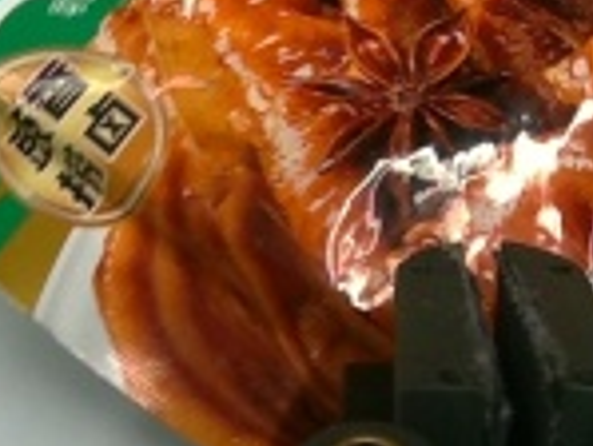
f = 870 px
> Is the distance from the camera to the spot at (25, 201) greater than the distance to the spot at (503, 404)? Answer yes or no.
Yes
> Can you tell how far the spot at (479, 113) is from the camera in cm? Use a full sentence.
The distance from the camera to the spot at (479, 113) is 12.3 cm.
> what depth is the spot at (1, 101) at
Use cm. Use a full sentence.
The z-distance from the camera to the spot at (1, 101) is 13.0 cm.
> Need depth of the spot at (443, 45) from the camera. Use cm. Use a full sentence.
The camera sees the spot at (443, 45) at a depth of 12.9 cm.
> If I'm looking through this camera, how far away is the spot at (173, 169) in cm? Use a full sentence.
The estimated depth of the spot at (173, 169) from the camera is 12.1 cm.
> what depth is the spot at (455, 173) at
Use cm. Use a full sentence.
The camera is separated from the spot at (455, 173) by 12.0 cm.
